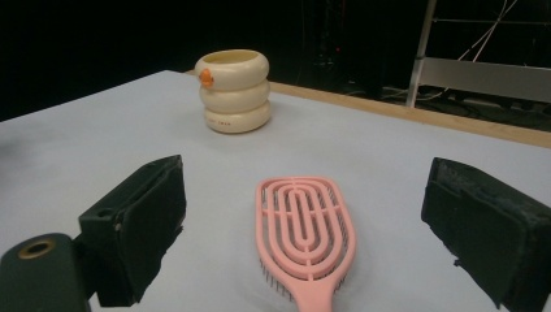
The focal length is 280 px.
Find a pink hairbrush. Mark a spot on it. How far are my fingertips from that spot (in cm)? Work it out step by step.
Where the fingertips would meet: at (297, 172), depth ≈ 11.2 cm
Pink hairbrush: at (304, 229), depth ≈ 21.7 cm
Forward = object depth − fingertip depth = 21.7 − 11.2 = 10.5 cm
Right of the fingertips ≈ 1.4 cm
Down from the fingertips ≈ 5.0 cm
Distance = √(forward² + right² + down²) = √(10.5² + 1.4² + 5.0²) = 11.7 cm
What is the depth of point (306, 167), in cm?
33.1
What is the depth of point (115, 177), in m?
0.331
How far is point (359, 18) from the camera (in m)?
1.765
